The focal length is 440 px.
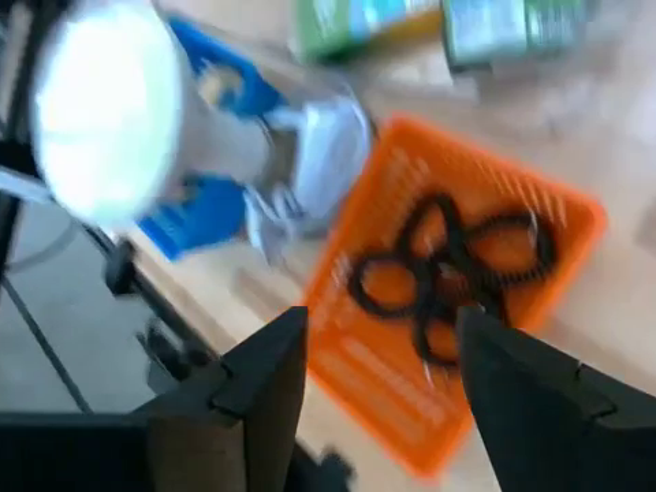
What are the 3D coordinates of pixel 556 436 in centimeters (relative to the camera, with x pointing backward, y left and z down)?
(-6.3, -3.3, 2.8)

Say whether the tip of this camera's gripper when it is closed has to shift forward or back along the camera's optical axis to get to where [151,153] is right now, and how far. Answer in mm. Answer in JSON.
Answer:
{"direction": "forward", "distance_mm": 63}

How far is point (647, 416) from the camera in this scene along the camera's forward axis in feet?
0.181

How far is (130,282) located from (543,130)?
40.8 centimetres

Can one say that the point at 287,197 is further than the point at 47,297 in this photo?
No

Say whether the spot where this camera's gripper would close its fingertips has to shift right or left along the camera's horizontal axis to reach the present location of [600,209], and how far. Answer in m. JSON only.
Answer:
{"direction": "right", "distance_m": 0.097}

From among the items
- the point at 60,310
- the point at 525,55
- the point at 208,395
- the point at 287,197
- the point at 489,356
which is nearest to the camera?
the point at 208,395

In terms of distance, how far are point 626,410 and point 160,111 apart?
0.552 ft

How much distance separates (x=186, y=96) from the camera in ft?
0.562

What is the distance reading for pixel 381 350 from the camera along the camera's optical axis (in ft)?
0.950

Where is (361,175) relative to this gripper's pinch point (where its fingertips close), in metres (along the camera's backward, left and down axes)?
(-0.128, -0.005, -0.057)

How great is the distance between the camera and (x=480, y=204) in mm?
257

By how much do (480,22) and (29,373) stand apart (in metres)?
2.914

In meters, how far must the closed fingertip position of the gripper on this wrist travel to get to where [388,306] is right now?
0.162

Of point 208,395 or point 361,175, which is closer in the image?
point 208,395

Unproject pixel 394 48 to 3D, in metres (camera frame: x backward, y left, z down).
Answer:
(-0.292, -0.044, -0.131)

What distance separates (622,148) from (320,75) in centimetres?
20.3

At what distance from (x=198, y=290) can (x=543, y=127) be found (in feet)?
0.997

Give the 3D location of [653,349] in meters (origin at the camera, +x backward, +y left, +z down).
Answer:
(-0.211, -0.160, 0.051)

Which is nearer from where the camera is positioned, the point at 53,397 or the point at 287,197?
the point at 287,197

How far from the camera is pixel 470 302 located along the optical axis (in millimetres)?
252

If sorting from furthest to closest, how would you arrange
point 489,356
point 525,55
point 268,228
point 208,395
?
point 268,228 → point 525,55 → point 489,356 → point 208,395

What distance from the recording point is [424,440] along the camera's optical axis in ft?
0.782

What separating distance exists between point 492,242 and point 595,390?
0.198 m

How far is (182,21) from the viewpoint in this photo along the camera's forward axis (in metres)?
0.333

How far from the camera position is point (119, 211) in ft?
0.594

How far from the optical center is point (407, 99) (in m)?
0.287
